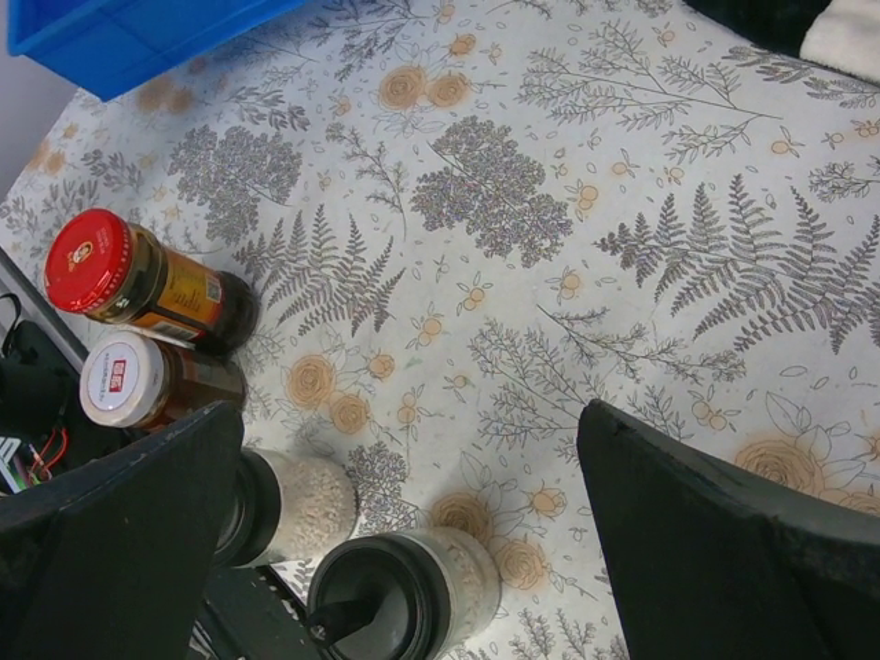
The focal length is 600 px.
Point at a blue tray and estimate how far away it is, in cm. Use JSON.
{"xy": [110, 41], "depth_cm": 45.9}
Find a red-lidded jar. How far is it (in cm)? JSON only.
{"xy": [118, 281], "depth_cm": 34.5}
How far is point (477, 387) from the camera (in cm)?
37.8
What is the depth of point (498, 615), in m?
0.339
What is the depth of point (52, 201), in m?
0.608
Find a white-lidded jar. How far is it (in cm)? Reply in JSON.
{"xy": [150, 381], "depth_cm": 36.5}
